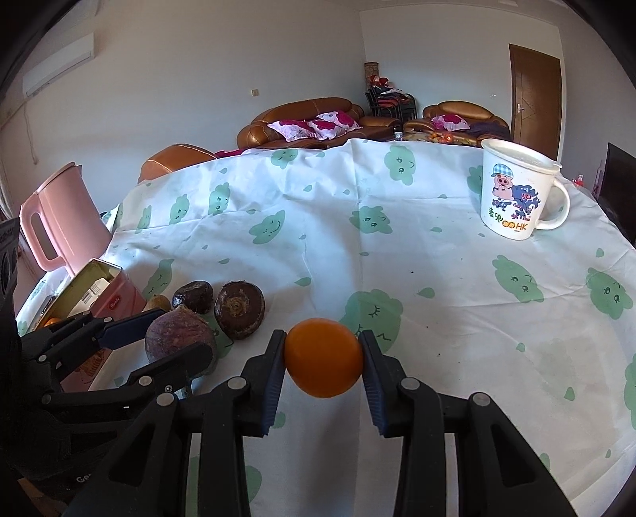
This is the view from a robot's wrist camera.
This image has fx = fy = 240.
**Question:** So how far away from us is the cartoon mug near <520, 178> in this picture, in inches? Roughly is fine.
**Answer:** 7 in

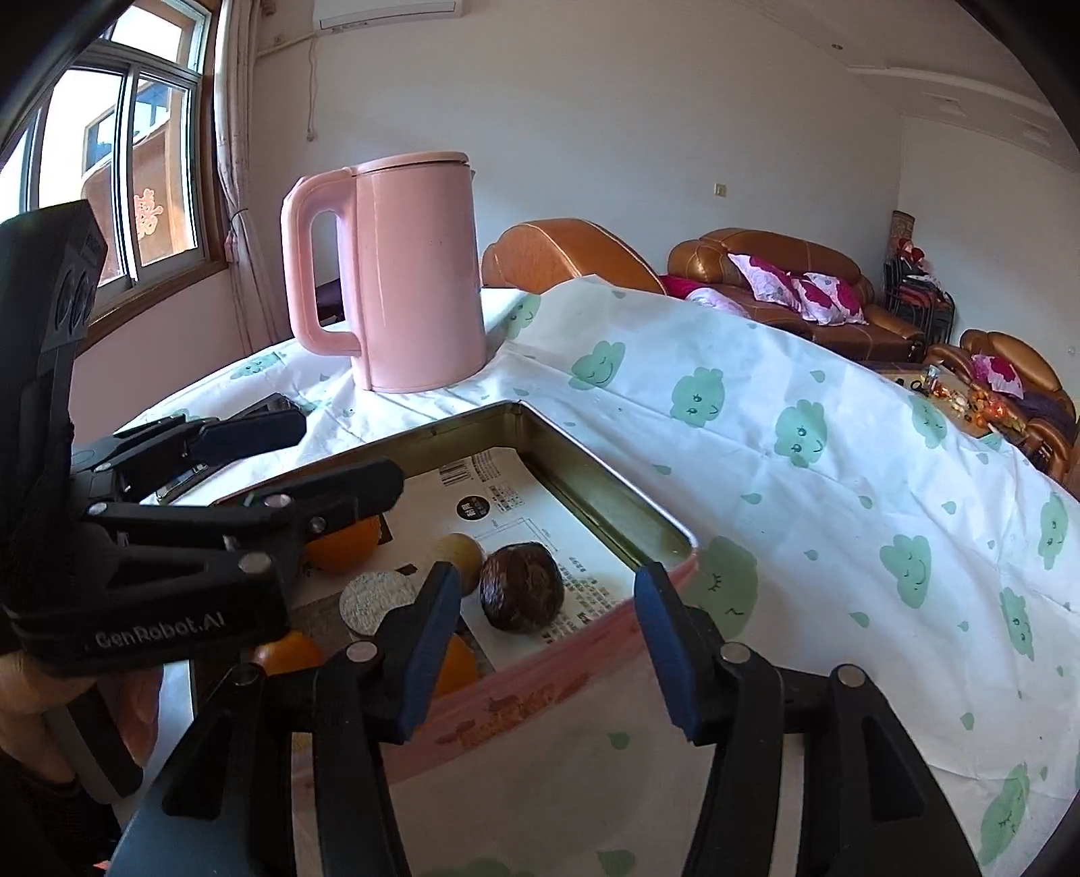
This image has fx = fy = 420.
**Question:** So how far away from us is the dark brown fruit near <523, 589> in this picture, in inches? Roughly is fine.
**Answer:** 6 in

